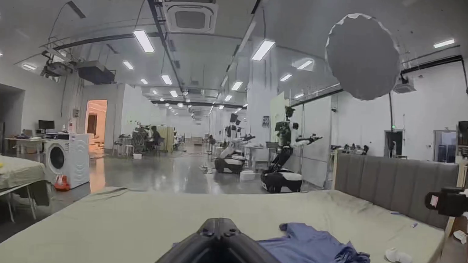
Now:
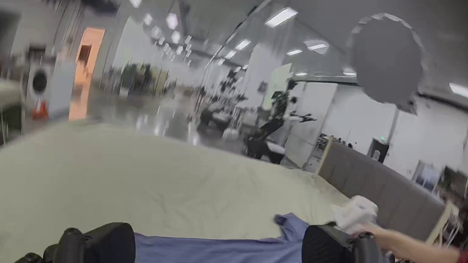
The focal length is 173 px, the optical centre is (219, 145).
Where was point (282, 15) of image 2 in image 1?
[263, 47]
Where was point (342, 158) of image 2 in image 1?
[351, 166]
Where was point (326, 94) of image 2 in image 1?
[325, 108]
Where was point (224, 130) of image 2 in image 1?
[241, 172]
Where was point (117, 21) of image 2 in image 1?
[117, 89]
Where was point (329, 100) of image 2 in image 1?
[329, 113]
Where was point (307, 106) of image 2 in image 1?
[310, 127]
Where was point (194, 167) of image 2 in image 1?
[215, 212]
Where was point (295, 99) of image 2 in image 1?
[296, 125]
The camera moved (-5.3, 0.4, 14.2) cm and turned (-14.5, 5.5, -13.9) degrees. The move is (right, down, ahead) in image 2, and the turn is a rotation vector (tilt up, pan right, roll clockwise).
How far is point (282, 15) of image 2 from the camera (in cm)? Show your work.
Match in image 1: (263, 47)
Lens distortion: too large to triangulate
Depth by eye: about 345.8 cm
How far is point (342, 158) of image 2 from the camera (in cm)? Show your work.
Match in image 1: (351, 166)
Lens distortion: too large to triangulate
Depth by eye: about 116.0 cm
